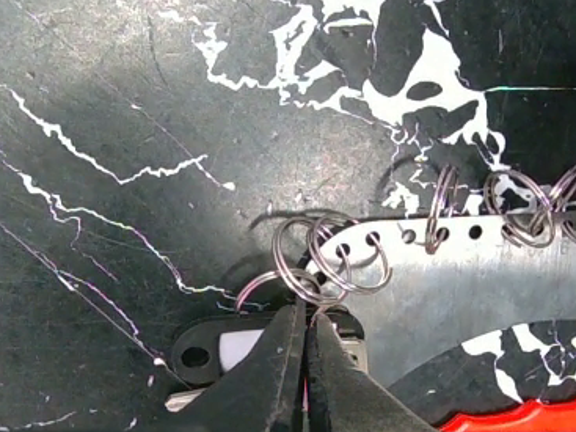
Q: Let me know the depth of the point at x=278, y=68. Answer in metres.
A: The point at x=278, y=68 sits about 0.150 m away.
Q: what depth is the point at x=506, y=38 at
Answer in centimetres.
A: It's roughly 16.3 cm from the lens.
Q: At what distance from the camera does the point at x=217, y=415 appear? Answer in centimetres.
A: Roughly 8.0 cm.
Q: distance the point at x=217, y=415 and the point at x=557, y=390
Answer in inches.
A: Around 5.7 in.
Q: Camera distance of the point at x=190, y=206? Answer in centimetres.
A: That's 15.0 cm.
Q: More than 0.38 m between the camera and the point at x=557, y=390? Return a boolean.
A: False
